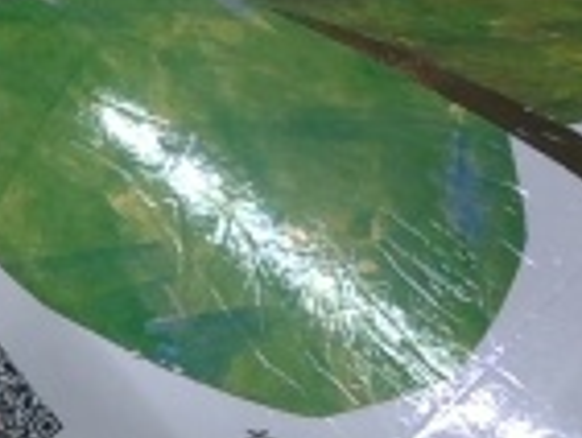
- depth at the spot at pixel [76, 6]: 0.13 metres
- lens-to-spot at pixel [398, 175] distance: 0.11 metres
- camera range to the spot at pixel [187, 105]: 0.11 metres
